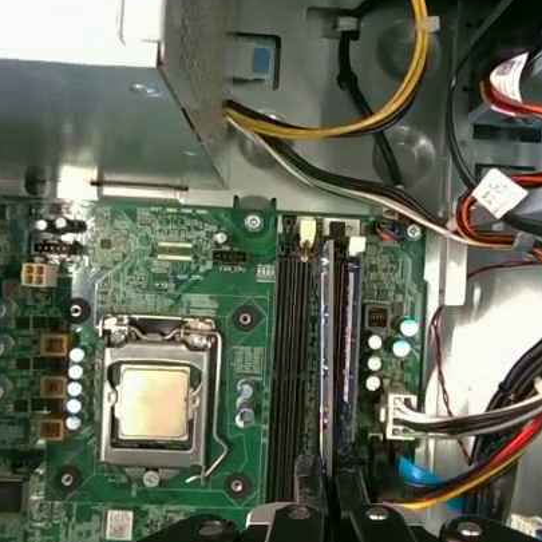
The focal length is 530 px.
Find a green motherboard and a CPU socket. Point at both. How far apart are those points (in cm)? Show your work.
Green motherboard: pixel (19, 296), depth ≈ 23.3 cm
CPU socket: pixel (161, 362), depth ≈ 23.2 cm
Difference in the image plane ≈ 6.9 cm
Depth difference = 23.3 - 23.2 = 0.1 cm
Distance = sqrt(difference in the image plane^2 + depth difference^2) = sqrt(6.9^2 + 0.1^2) = 6.9 cm
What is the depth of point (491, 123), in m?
0.245
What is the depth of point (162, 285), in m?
0.236
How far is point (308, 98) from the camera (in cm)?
25.1
